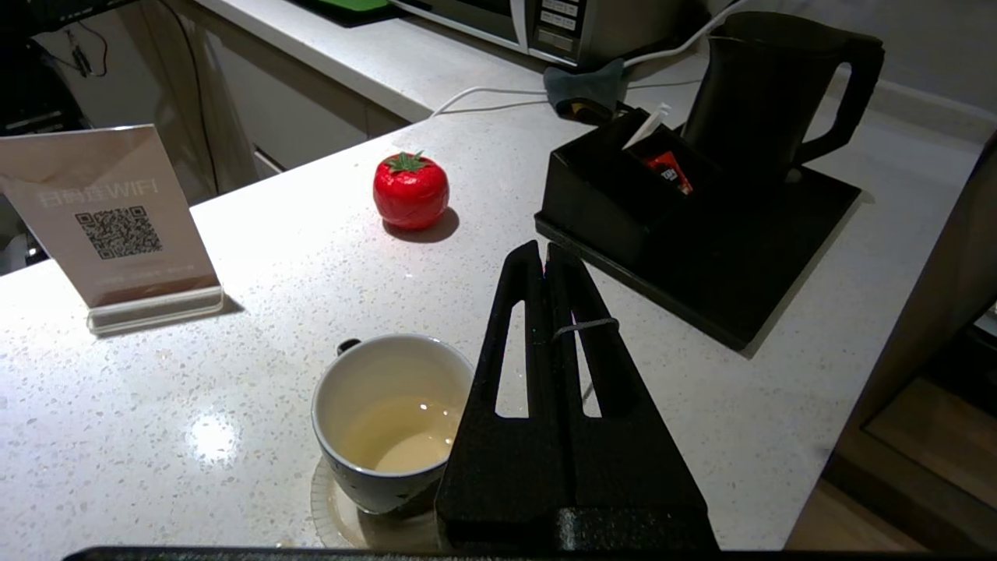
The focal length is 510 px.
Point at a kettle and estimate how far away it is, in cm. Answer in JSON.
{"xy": [767, 86], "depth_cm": 49.5}
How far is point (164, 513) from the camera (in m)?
0.311
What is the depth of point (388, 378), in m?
0.308
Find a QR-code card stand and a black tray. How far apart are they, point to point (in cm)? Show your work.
QR-code card stand: at (118, 227), depth: about 37.6 cm
Black tray: at (732, 273), depth: about 49.5 cm
Difference in the image plane: about 51.6 cm
Depth difference = 49.5 - 37.6 = 11.9 cm
Distance = sqrt(difference in the image plane^2 + depth difference^2) = sqrt(51.6^2 + 11.9^2) = 53.0 cm
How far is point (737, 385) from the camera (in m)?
0.415
